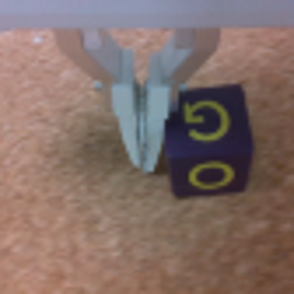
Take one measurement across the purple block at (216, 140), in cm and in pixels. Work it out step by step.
Physical span ~ 3.5 cm
Endpoints: (165, 148), (248, 136)
Span in pixels = sqrt((248 - 165)**2 + (148 - 136)**2) = 84 px
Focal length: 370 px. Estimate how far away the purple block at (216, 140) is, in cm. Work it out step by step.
Distance from the camera = focal length * physical span / span in pixels = 370 * 3.5 / 84 = 15.4 cm
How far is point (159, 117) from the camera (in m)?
0.158
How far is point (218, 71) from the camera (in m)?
0.223
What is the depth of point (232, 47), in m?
0.232
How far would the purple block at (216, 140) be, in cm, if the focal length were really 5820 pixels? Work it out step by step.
Distance from the camera = focal length * physical span / span in pixels = 5820 * 3.5 / 84 = 242.5 cm
